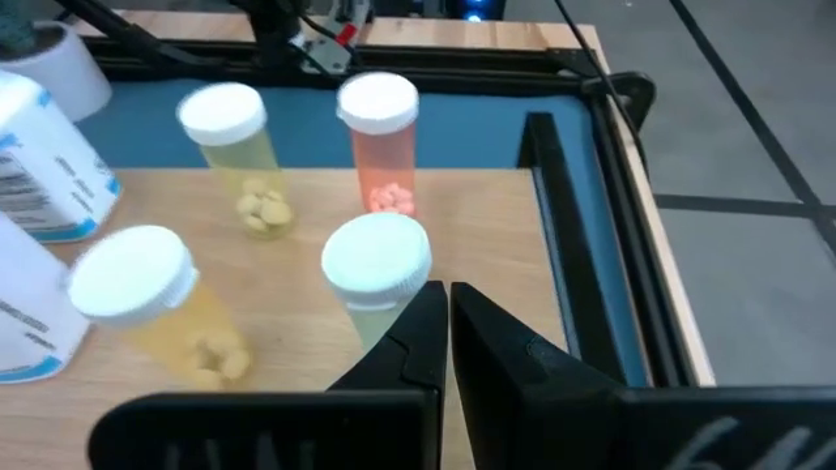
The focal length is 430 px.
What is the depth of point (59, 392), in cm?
14.6
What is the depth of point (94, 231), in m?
0.187
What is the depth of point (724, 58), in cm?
203.9
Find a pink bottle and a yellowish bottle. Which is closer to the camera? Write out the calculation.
Pink bottle: at (379, 95), depth ≈ 14.4 cm
Yellowish bottle: at (137, 291), depth ≈ 10.0 cm
Comparison: 10.0 < 14.4
Answer: yellowish bottle
